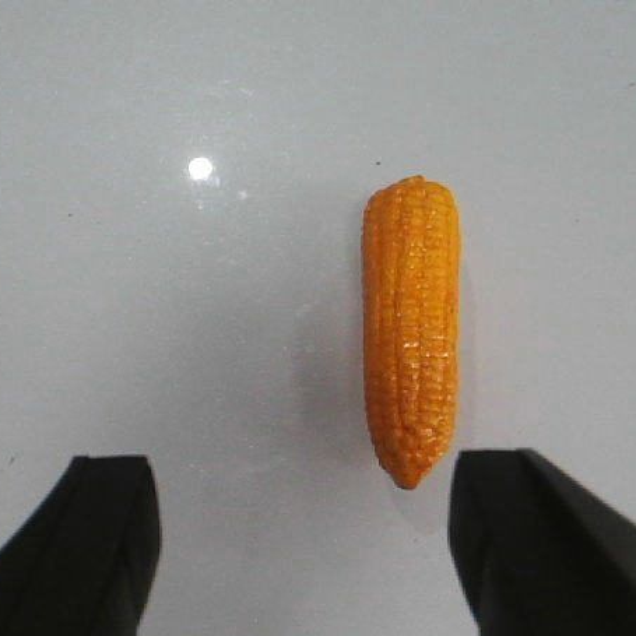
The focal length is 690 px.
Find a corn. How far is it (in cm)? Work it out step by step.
Location: (411, 220)
Edges: (411, 178), (411, 488)
Apparent span = 488 - 178 = 310 px
Actual span ≈ 13.4 cm
Distance = focal length * actual span / apparent span = 690 * 13.4 / 310 = 29.8 cm
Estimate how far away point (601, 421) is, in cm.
30.8
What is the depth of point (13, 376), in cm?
33.6
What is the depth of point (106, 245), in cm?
35.4
